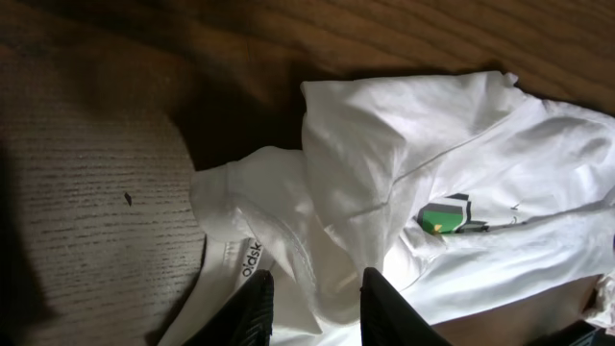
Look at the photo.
Please estimate how far the white fabric at (415, 139) lies ahead of the gripper tips along its pointing axis.
Answer:
Approx. 12.9 cm.
The white fabric at (415, 139) - right of the hand or not? Write 1 for yes and 0 for no.
Answer:
1
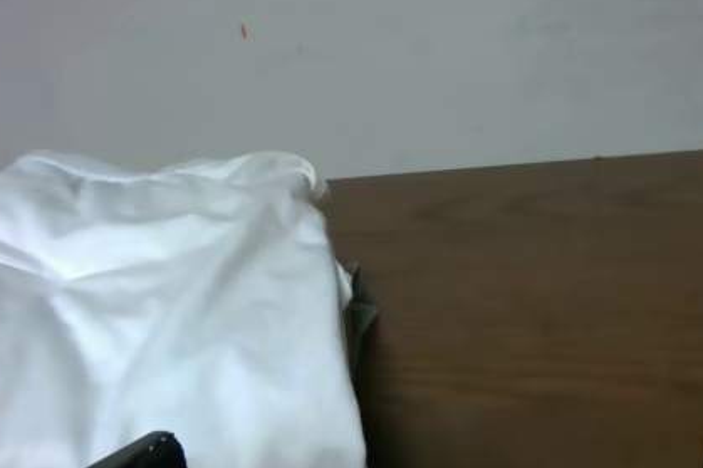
Please estimate how far the white fabric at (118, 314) lies ahead of the gripper tips along its pointing axis.
Answer:
Approx. 11.7 cm.
The white fabric - right of the hand or not? Write 1 for yes and 0 for no.
Answer:
0
